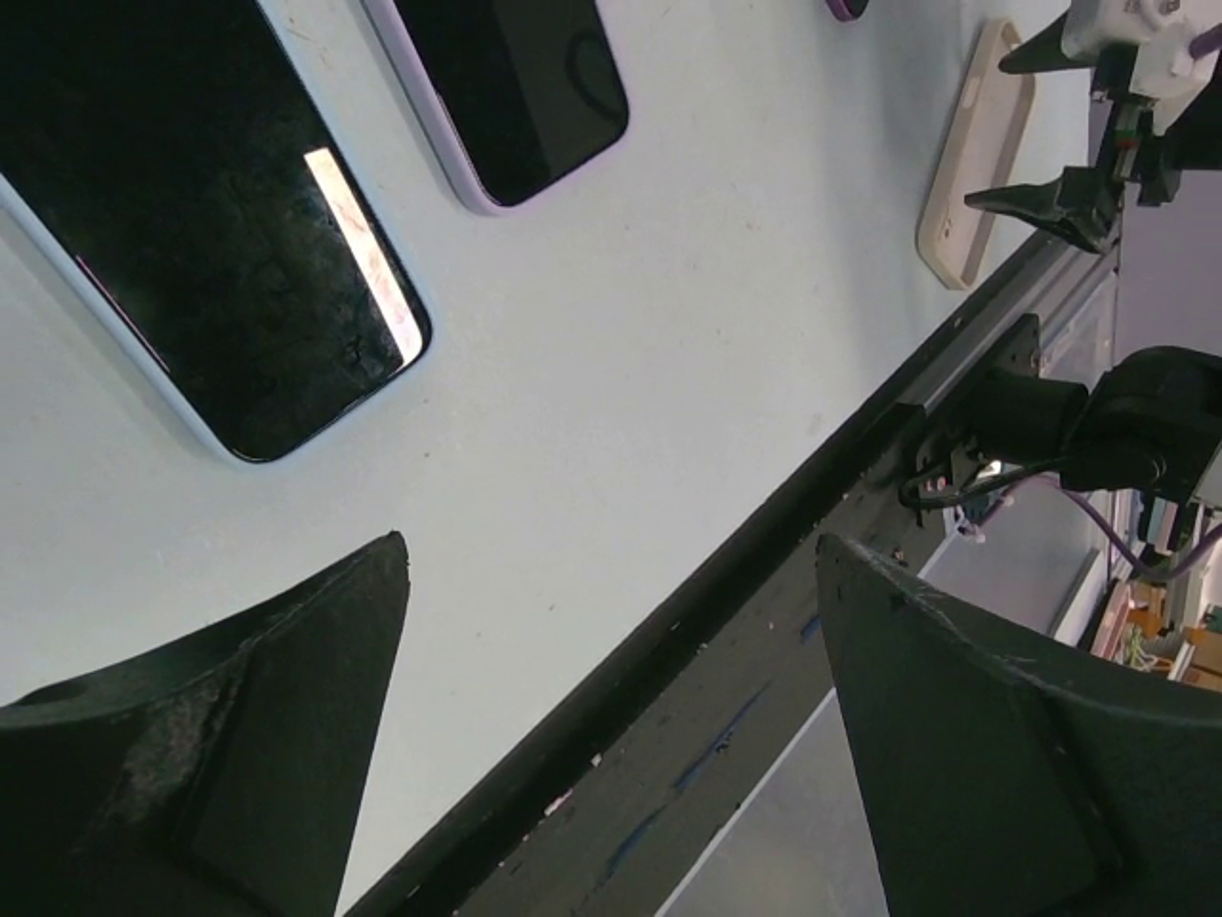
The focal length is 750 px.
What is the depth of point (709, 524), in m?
0.36
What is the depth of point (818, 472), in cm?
42.4
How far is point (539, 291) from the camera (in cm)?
26.6
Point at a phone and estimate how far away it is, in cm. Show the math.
Pixel: (176, 172)
Opposite edges: (66, 276), (326, 130)
Span in the image = √((326 − 66)² + (276 − 130)²) = 298 px
Real span ≈ 7.1 cm
Depth = focal length × real span / span in the image = 750 × 7.1 / 298 = 17.9 cm
